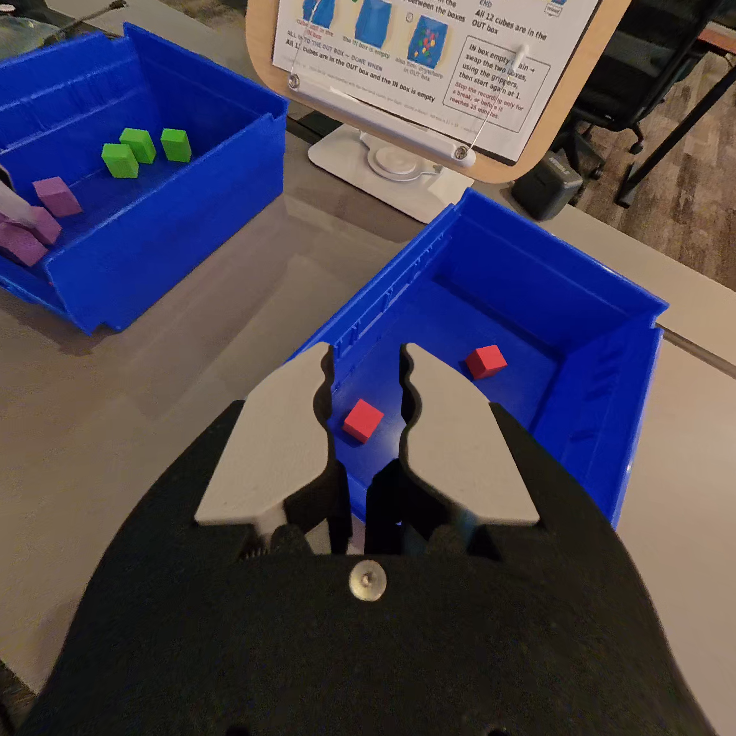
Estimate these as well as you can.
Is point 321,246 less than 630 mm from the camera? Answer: yep
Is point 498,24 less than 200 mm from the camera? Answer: nope
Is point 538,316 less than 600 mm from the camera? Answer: yep
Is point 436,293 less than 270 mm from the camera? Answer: nope
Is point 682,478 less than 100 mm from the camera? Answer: nope
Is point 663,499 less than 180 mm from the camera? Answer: nope
